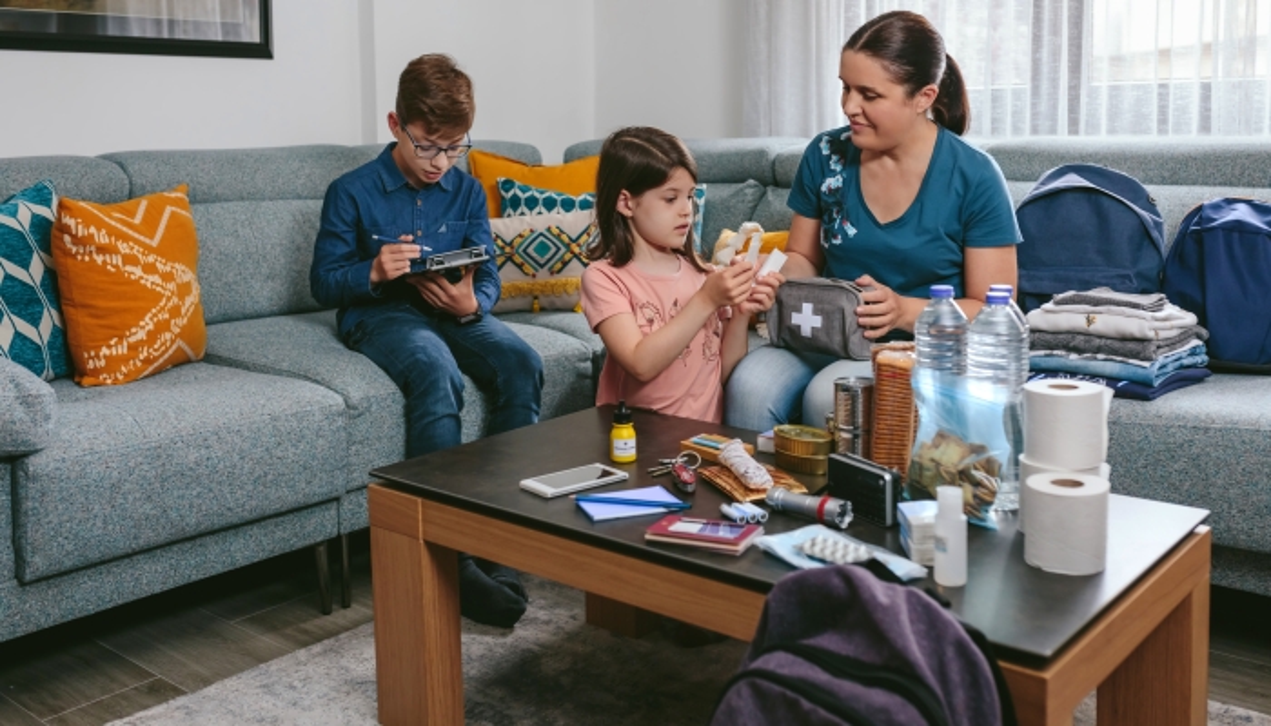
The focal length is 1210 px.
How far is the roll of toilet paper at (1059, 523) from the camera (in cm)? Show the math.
Edge pixels: (1065, 472), (1065, 575)
True size ≈ 10.7 cm
Size in the image = 575 − 472 = 103 px
Distance = focal length × true size / size in the image = 1210 × 10.7 / 103 = 125.7 cm
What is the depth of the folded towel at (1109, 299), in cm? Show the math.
Edge pixels: (1054, 296), (1166, 303)
True size ≈ 20.8 cm
Size in the image = √((1166 − 1054)² + (303 − 296)²) = 112 px
Distance = focal length × true size / size in the image = 1210 × 20.8 / 112 = 224.7 cm
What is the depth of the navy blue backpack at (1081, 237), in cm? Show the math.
Edge pixels: (1018, 245), (1164, 244)
True size ≈ 29.4 cm
Size in the image = √((1164 − 1018)² + (245 − 244)²) = 146 px
Distance = focal length × true size / size in the image = 1210 × 29.4 / 146 = 243.7 cm
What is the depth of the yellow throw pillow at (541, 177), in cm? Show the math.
Edge pixels: (470, 173), (596, 180)
True size ≈ 33.3 cm
Size in the image = √((596 − 470)² + (180 − 173)²) = 126 px
Distance = focal length × true size / size in the image = 1210 × 33.3 / 126 = 319.8 cm
